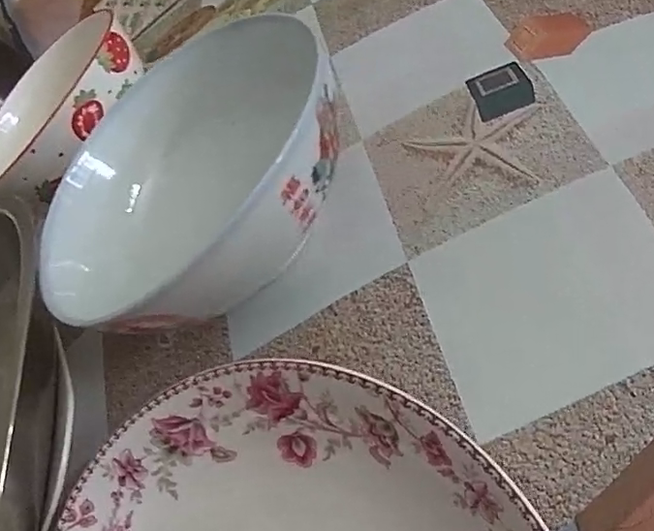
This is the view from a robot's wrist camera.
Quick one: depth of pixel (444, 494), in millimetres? Around 121 mm.
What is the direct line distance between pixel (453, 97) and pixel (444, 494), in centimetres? My estimate is 13.8 cm.
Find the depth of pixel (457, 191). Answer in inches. Estimated at 7.1 in.
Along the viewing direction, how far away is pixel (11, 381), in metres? Approximately 0.155 m.
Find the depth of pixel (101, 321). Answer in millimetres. Close to 152 mm.
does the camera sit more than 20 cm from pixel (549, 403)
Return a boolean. False
